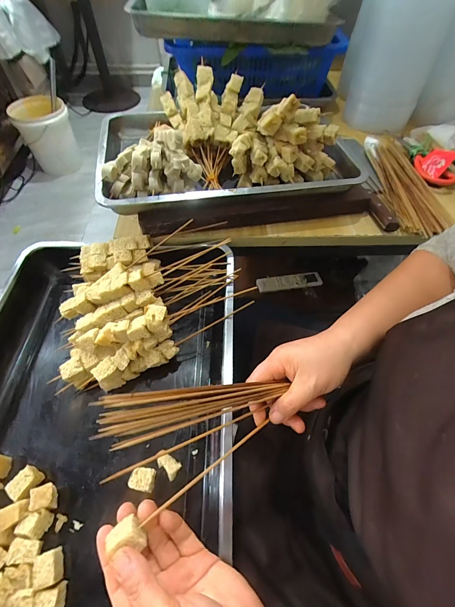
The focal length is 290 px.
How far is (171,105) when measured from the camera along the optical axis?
55.1 centimetres

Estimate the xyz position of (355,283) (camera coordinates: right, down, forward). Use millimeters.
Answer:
(362, -56, 809)

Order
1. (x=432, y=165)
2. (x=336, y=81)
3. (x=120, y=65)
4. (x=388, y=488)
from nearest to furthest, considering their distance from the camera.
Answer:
(x=388, y=488) → (x=432, y=165) → (x=336, y=81) → (x=120, y=65)

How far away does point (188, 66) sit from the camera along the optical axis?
714mm

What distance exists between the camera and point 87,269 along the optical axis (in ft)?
1.637

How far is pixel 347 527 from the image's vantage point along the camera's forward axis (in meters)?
0.312

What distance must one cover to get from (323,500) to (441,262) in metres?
0.332

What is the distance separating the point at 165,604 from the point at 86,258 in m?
0.470

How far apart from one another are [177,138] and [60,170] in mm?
1669

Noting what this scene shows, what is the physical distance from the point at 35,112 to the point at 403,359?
2.191 m

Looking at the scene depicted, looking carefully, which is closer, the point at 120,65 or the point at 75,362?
the point at 75,362

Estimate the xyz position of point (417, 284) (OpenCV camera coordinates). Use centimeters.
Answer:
(23.4, -2.4, 35.1)

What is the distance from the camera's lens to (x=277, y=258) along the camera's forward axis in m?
0.823

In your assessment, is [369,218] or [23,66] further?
[23,66]

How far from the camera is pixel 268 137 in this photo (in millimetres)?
535

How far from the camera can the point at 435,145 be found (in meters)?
0.705

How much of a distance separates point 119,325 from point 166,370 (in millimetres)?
104

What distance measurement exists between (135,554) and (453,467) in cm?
24.6

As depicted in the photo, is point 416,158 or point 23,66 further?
point 23,66

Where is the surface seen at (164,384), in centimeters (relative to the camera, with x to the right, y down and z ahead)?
(-9.9, 12.7, 44.7)

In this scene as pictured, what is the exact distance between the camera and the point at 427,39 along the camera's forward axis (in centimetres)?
59.8

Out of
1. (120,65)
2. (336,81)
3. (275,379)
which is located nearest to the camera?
(275,379)

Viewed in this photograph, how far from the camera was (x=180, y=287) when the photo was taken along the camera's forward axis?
1.616ft
